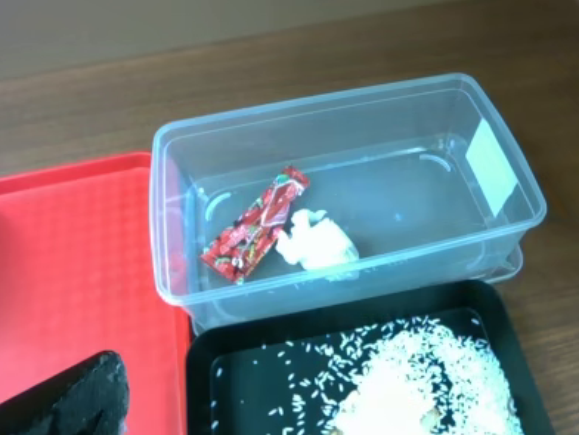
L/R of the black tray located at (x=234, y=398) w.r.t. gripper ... left
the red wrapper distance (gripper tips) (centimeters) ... 38.3
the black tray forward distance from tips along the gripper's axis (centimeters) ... 22.2
